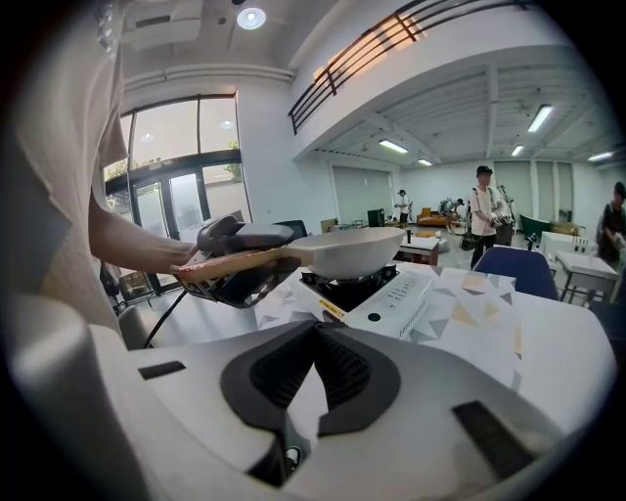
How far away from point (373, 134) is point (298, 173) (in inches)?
79.47

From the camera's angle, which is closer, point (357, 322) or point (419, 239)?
point (357, 322)

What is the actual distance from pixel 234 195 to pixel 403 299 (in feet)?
11.914

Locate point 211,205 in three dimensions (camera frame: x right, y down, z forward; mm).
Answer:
(-2235, -912, 2802)

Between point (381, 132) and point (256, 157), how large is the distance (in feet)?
9.506

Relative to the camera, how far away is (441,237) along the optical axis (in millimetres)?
3264

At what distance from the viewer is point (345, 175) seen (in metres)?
4.236

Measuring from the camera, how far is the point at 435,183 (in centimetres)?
436.7

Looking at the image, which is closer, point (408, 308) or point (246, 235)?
point (246, 235)

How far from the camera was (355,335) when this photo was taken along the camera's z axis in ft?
0.250

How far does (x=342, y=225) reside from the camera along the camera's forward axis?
3928mm

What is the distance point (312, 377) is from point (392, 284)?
0.270 meters

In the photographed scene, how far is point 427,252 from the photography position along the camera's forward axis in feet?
4.847

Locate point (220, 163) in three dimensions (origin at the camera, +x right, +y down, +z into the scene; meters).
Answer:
(-2.072, -1.862, 2.708)

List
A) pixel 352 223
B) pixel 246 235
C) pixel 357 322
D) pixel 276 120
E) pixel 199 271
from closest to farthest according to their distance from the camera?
pixel 199 271
pixel 246 235
pixel 357 322
pixel 276 120
pixel 352 223

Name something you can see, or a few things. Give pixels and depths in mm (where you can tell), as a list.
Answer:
- pan [351, 253]
- stove [382, 293]: 306 mm

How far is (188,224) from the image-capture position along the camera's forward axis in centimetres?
258.9

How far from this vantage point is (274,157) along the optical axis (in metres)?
3.085
